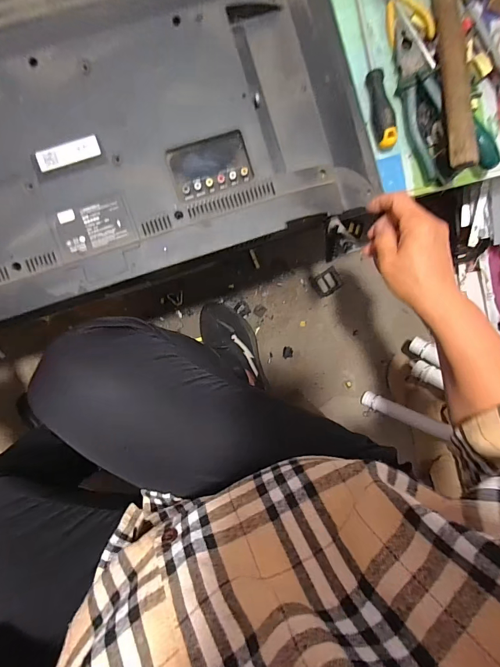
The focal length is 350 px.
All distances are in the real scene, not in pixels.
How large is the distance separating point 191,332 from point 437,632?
2.143 ft

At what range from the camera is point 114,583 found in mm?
247

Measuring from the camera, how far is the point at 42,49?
1.225ft

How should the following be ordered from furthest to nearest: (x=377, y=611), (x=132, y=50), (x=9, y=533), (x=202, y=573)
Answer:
(x=132, y=50) → (x=9, y=533) → (x=202, y=573) → (x=377, y=611)

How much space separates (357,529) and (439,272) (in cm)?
25.3

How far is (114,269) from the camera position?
0.383 metres

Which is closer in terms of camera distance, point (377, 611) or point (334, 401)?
point (377, 611)

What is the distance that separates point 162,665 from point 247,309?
624mm

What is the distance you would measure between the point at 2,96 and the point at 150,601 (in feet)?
1.613

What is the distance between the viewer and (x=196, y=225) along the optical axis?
384mm

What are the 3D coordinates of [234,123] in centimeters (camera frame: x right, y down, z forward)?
(-1.7, -23.6, 39.0)

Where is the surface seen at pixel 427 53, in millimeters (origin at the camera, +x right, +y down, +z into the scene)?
(231, -365, 451)

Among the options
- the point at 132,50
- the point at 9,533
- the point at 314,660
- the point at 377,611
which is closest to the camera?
the point at 314,660

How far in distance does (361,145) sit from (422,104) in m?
0.104

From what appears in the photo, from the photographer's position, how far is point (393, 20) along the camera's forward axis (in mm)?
453

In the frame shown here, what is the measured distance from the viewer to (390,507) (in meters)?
0.191

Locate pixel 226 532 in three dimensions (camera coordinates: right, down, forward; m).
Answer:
(-0.016, 0.136, 0.238)

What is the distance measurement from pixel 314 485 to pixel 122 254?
30.4 cm

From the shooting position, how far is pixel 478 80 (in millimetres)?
475

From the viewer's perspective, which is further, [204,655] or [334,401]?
[334,401]

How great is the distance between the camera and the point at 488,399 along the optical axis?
31.9 cm

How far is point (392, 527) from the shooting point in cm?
18.7

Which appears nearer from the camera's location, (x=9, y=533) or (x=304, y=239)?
(x=9, y=533)
